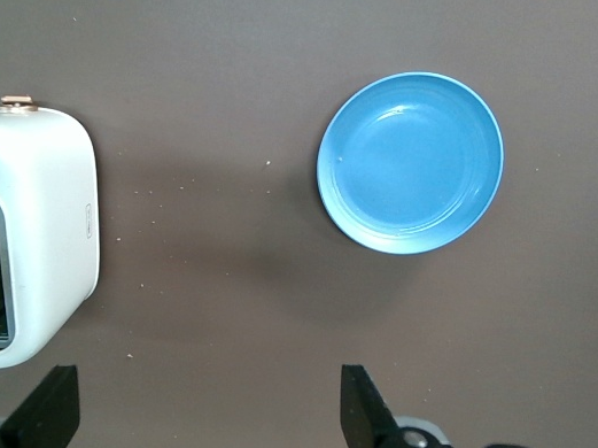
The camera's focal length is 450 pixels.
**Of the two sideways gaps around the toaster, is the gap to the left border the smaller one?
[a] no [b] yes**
[b]

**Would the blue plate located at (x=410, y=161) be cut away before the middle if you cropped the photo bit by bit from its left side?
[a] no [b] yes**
[a]

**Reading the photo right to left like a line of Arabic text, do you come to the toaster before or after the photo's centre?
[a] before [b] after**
[b]

